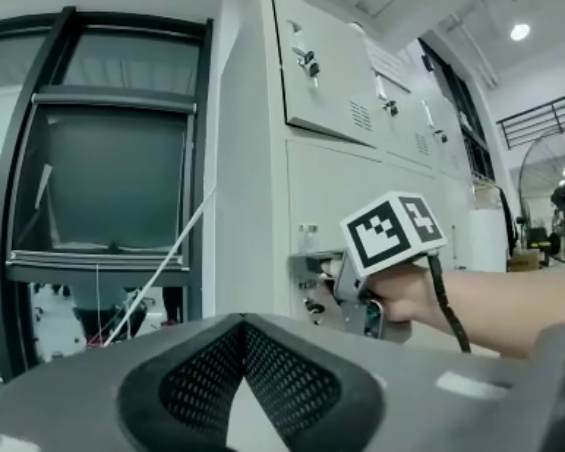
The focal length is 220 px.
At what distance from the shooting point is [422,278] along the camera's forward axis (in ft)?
0.748

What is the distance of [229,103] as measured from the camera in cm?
59.9

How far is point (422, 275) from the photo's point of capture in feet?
0.753

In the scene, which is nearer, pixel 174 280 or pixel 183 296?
pixel 174 280

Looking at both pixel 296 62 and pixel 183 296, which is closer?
pixel 296 62

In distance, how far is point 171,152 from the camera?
970 millimetres

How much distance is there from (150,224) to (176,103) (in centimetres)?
62.0

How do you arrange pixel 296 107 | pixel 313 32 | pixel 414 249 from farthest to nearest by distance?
pixel 313 32, pixel 296 107, pixel 414 249

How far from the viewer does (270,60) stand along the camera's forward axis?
37.1 cm

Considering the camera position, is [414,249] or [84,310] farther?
[84,310]

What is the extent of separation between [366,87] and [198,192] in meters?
0.763

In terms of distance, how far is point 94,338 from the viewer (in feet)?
2.799

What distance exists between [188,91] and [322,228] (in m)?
1.202

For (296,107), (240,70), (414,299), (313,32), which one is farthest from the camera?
(240,70)

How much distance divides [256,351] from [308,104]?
0.410 metres

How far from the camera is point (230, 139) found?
1.875ft

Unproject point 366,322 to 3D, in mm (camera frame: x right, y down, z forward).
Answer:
(97, 109, 239)

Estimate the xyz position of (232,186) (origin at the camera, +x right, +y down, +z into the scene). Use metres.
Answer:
(-0.128, -0.101, 0.545)

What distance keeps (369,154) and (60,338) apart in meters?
1.593

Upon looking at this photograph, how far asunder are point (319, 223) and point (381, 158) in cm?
25.3

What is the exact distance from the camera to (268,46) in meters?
0.374

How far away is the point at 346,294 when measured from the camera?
23.4cm

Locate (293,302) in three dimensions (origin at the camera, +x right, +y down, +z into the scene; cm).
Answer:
(1.9, 12.1, 34.6)
